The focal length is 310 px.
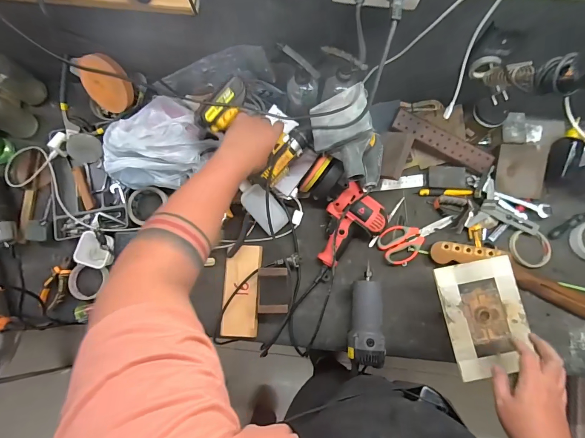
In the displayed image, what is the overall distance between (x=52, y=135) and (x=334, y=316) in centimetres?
79.4

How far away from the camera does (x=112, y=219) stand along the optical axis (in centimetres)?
73.5

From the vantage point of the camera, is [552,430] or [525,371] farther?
[525,371]

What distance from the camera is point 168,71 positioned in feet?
2.399

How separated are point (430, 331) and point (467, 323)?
0.119 metres

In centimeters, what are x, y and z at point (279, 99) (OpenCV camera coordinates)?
(-2.8, -27.0, 70.9)

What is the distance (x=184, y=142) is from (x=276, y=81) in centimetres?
23.5

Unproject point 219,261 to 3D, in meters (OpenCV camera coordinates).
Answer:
(-0.170, 0.099, 0.728)

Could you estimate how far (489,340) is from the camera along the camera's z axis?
1.950ft

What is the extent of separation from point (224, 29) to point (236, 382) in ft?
4.237

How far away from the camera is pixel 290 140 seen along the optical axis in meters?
0.642

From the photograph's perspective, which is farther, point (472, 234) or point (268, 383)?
point (268, 383)

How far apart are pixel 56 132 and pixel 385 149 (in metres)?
0.770

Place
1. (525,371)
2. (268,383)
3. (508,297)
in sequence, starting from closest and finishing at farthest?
(525,371) → (508,297) → (268,383)

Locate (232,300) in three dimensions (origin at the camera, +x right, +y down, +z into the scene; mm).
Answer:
(-133, 180, 694)

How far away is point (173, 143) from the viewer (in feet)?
2.156

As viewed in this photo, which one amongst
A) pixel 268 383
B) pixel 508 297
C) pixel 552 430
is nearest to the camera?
pixel 552 430

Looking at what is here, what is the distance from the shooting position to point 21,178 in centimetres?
77.8

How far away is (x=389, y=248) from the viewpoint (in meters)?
0.719

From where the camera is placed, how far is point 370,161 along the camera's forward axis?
670mm

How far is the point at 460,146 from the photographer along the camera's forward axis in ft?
2.347

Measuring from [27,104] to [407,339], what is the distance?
3.593 feet

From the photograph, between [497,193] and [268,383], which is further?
[268,383]
